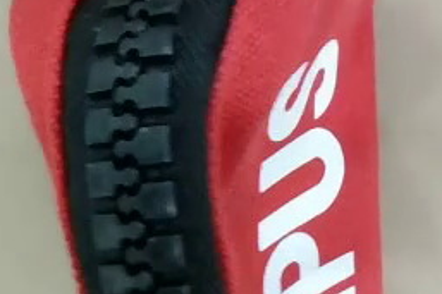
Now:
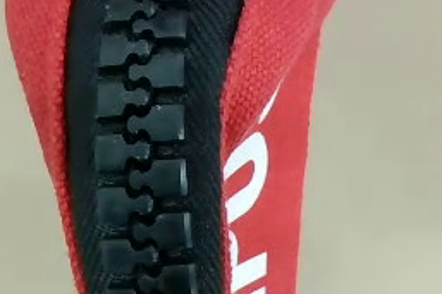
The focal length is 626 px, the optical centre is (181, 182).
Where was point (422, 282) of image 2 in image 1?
out of view
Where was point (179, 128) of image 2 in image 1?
moved
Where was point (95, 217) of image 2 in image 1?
on the gripper
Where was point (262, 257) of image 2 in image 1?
moved
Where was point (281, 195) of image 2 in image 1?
moved
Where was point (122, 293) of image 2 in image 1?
on the gripper
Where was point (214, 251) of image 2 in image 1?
on the gripper
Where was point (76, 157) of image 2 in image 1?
on the gripper
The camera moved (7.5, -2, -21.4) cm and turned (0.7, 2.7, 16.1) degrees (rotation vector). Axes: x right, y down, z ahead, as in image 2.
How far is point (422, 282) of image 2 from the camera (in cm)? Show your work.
Same point in image 1: out of view, so can't triangulate
Estimated depth ≈ 43.2 cm
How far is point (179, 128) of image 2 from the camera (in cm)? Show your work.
Same point in image 1: it moved, so can't triangulate
Estimated depth ≈ 7.8 cm
